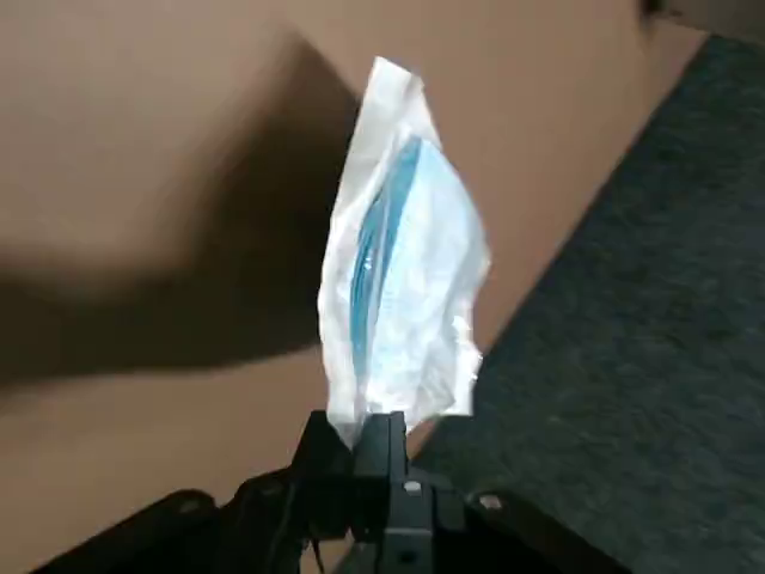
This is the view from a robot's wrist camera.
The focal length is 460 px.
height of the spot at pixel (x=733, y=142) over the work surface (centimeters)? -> around 8.2 cm
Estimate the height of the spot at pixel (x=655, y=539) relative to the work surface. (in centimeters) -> around 26.3 cm
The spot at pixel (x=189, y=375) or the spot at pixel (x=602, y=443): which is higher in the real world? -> the spot at pixel (x=602, y=443)
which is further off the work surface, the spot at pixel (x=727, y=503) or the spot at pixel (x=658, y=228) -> the spot at pixel (x=727, y=503)
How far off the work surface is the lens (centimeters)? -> around 14.0 cm
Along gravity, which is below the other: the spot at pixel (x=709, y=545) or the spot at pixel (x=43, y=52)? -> the spot at pixel (x=43, y=52)
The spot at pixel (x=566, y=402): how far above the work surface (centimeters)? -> around 10.6 cm
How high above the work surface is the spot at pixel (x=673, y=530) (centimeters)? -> around 26.9 cm
